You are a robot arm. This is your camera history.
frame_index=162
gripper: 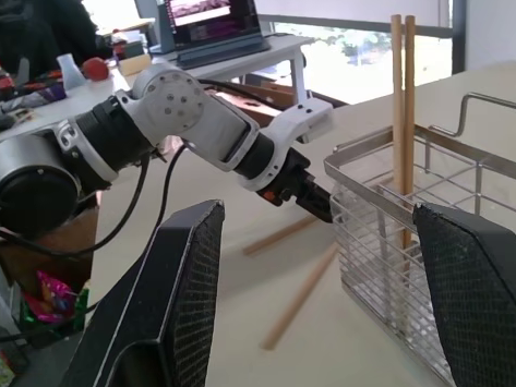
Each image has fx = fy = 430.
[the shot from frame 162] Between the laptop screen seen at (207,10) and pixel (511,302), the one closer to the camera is pixel (511,302).
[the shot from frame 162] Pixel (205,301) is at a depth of 8 cm.
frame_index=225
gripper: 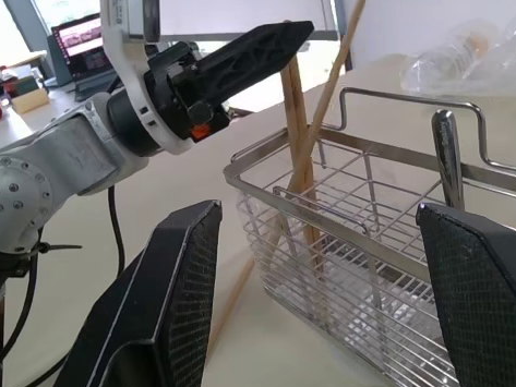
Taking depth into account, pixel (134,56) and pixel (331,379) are 25 cm apart.
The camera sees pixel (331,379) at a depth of 30 cm.
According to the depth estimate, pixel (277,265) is 36 cm from the camera.
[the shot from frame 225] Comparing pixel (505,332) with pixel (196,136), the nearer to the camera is pixel (505,332).
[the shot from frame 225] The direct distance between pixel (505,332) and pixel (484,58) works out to 60 cm.
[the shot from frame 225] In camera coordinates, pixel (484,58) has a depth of 57 cm.
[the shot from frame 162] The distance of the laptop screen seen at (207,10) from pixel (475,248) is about 152 cm.
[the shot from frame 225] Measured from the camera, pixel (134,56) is 25 cm away.
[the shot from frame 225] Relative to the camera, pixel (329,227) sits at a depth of 24 cm.
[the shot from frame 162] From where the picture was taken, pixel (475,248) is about 7 cm away.
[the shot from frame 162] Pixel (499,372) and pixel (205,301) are 5 cm apart.
